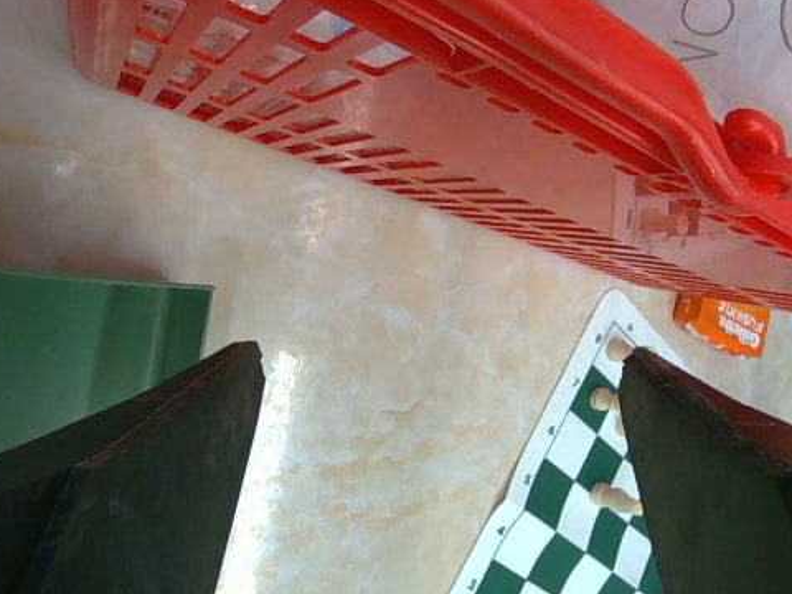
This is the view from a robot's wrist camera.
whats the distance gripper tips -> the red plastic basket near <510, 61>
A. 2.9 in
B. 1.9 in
A. 2.9 in
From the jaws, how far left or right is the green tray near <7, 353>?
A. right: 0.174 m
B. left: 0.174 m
B. left: 0.174 m
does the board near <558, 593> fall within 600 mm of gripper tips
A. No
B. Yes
B. Yes
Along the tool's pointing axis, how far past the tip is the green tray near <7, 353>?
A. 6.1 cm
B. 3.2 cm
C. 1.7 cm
A. 6.1 cm
